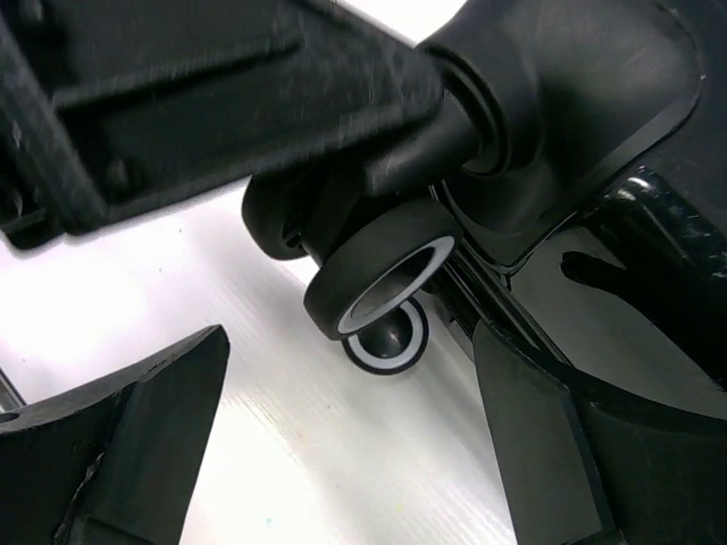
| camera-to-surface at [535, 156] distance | 12.0 cm |
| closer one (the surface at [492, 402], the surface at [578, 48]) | The surface at [578, 48] |
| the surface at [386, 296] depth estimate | 14.7 cm |
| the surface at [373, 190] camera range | 11.4 cm |
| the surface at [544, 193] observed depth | 12.1 cm |
